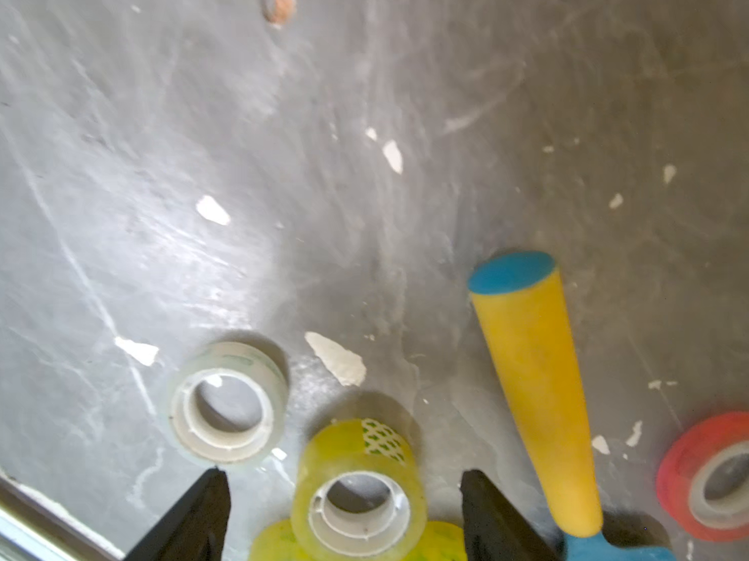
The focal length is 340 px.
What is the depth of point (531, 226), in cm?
11.5
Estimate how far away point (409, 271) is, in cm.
11.7
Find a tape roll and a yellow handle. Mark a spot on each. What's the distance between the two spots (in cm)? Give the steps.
Tape roll: at (353, 541), depth ≈ 13.3 cm
Yellow handle: at (515, 286), depth ≈ 9.6 cm
Offset across the image ≈ 10.2 cm
Depth offset = 13.3 − 9.6 = 3.7 cm
Total distance = √(offset across the image² + depth offset²) = √(10.2² + 3.7²) = 10.9 cm
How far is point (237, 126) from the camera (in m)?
0.105
